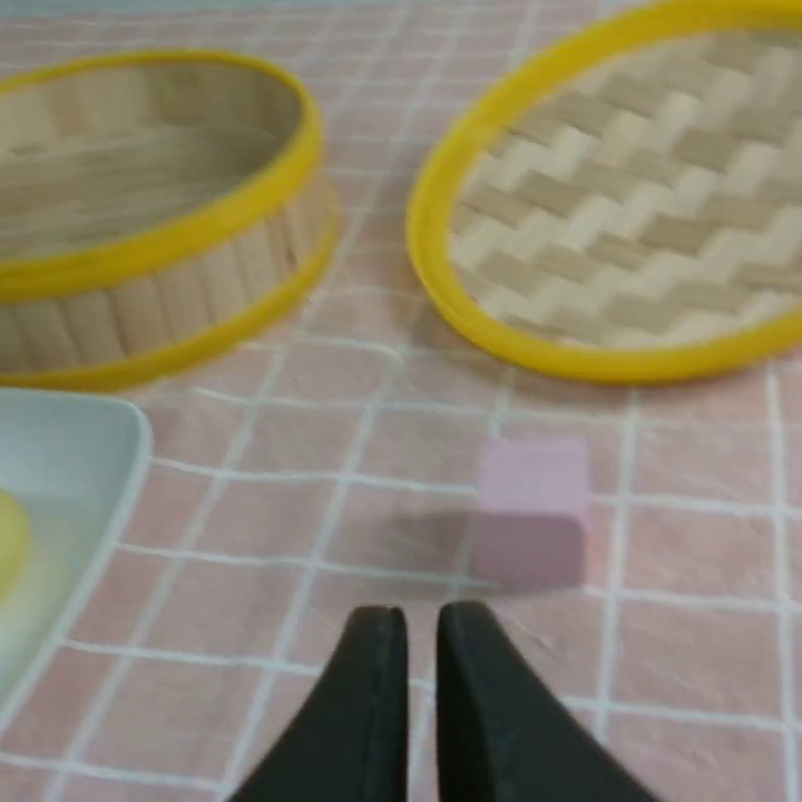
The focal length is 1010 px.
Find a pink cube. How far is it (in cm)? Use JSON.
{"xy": [528, 527], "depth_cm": 30.0}
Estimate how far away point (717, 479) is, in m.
0.344
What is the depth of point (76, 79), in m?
0.570
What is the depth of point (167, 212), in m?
0.503
